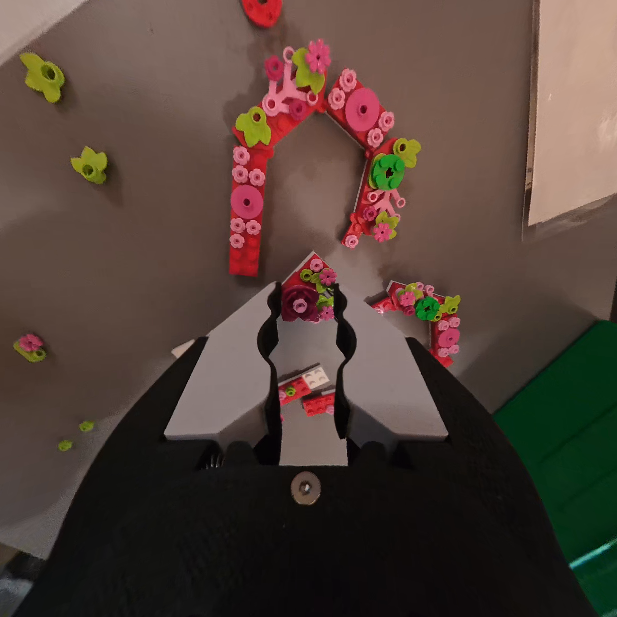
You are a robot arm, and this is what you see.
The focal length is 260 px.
**How much farther away does point (x=537, y=403) sit than point (x=199, y=293)?
[a] 65 mm [b] 122 mm**
a

**Which is closer to the camera if you compare point (x=420, y=120) and point (x=14, y=391)?
[a] point (x=14, y=391) [b] point (x=420, y=120)**
b

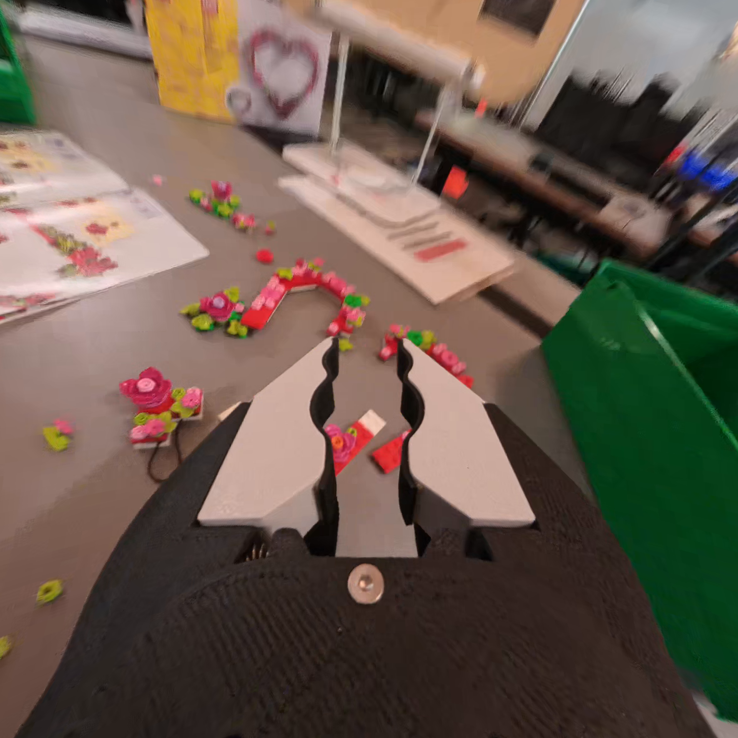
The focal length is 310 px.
**Which is closer to the camera if you compare the lego box located at (x=239, y=60) and point (x=75, y=388)?
[a] point (x=75, y=388) [b] the lego box located at (x=239, y=60)**
a

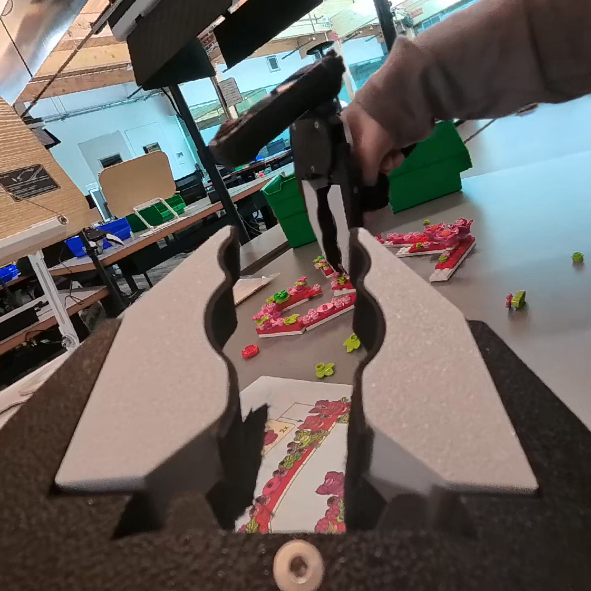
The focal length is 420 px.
**Which is closer to the camera if you compare the red segments located at (x=284, y=328) and the instruction booklet located at (x=308, y=453)?
[a] the instruction booklet [b] the red segments**
a

